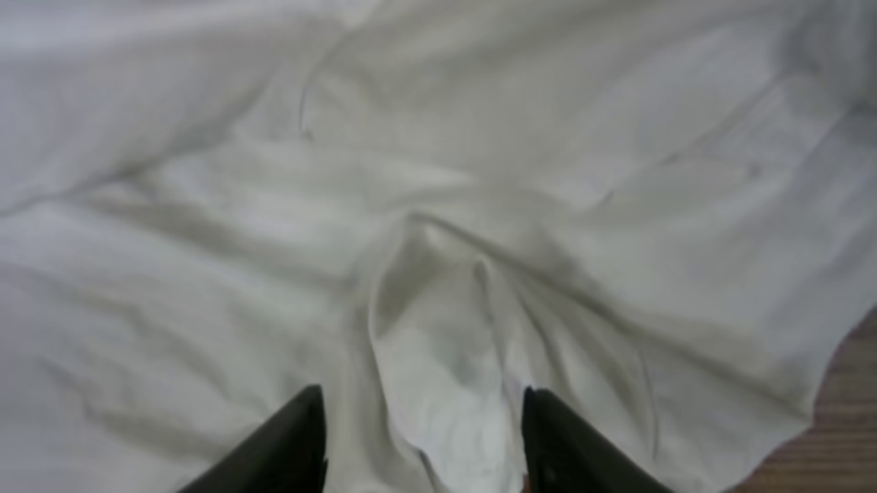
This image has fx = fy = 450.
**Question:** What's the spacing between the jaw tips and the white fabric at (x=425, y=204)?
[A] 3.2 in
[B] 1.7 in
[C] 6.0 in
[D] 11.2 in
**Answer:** [A]

